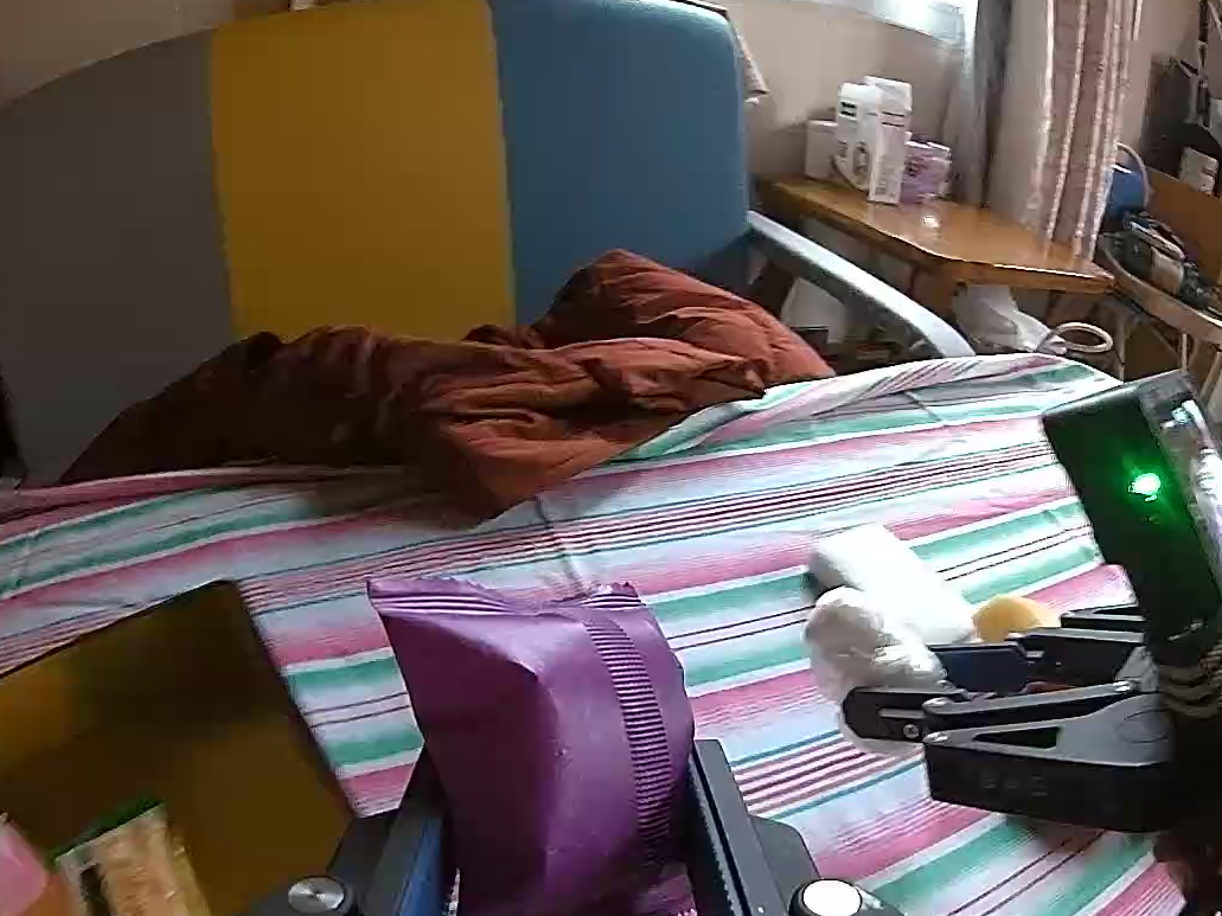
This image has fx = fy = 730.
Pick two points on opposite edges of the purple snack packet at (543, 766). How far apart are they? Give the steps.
Real size ≈ 3.9 cm
Edges: (442, 787), (691, 737)
Size in the image = √((691 − 442)² + (787 − 737)²) = 254 px
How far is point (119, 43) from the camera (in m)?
0.755
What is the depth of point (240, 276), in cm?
82.4
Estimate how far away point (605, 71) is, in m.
0.837
